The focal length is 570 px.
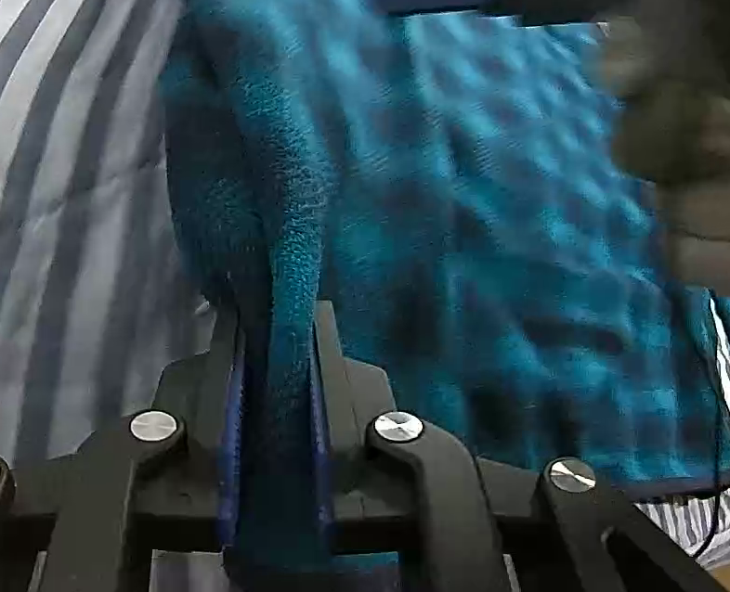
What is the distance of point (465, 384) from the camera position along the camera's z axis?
0.227 meters

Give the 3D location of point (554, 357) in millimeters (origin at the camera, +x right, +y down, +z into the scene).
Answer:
(90, 32, 263)

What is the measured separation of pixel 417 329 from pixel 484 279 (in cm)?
5.2

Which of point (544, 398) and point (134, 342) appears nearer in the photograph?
point (134, 342)

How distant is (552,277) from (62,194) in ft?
0.746

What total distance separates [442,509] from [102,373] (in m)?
0.122

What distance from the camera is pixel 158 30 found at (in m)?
0.213

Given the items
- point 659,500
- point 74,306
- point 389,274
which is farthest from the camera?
point 659,500

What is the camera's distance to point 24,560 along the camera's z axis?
63 millimetres

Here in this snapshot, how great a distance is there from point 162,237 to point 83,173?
35 millimetres

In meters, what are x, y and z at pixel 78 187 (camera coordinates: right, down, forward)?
(-0.094, -0.033, 0.170)

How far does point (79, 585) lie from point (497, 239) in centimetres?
23.9

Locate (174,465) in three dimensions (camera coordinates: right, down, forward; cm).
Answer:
(-2.6, 2.5, 7.7)

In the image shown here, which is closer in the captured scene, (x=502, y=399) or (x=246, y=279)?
(x=246, y=279)

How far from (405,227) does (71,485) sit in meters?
0.172

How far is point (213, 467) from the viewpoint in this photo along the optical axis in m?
0.078

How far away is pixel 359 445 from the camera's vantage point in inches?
3.36

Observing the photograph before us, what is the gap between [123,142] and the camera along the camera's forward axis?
18.5cm

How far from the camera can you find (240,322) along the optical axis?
0.115m

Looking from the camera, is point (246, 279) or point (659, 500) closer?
point (246, 279)

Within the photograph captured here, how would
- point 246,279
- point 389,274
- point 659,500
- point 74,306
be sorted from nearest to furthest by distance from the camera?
1. point 246,279
2. point 74,306
3. point 389,274
4. point 659,500

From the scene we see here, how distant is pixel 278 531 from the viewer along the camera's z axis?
0.116 meters

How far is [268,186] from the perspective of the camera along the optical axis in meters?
0.128
